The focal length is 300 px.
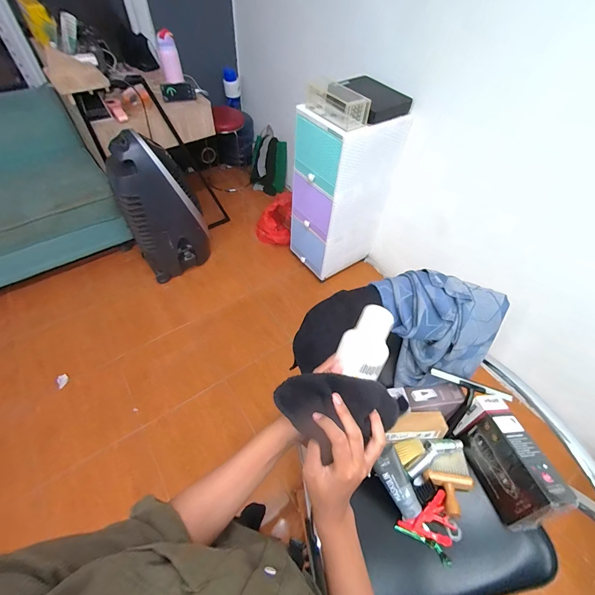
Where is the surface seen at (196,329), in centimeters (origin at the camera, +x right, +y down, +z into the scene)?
(-60.1, 18.7, 180.4)

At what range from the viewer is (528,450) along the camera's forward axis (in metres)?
0.691

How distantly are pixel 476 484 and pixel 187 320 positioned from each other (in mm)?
1572

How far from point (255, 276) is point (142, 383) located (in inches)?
36.61

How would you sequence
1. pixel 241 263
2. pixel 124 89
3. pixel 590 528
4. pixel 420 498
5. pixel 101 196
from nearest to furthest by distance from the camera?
1. pixel 420 498
2. pixel 590 528
3. pixel 124 89
4. pixel 101 196
5. pixel 241 263

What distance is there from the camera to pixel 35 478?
1.422m

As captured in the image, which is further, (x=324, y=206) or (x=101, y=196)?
(x=101, y=196)

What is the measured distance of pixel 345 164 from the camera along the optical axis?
1331 millimetres

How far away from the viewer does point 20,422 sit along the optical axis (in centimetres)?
156.3

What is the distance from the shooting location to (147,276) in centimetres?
194.5

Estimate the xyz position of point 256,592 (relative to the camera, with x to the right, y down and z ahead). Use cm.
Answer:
(-3.6, 25.9, 26.7)

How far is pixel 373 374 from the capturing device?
1.149 ft

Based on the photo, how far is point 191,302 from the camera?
1.901m

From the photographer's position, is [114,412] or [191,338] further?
[191,338]

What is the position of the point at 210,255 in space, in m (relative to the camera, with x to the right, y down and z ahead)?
(-0.596, -0.291, 2.090)

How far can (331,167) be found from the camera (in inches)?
53.50

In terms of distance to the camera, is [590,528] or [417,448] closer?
[417,448]

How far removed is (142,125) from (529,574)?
7.219 ft

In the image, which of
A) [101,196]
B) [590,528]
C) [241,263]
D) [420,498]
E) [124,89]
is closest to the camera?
[420,498]

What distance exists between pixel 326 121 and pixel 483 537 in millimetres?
1475

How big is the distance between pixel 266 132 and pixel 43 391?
7.476ft

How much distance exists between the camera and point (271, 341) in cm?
182.0

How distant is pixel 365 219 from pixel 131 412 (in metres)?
1.589
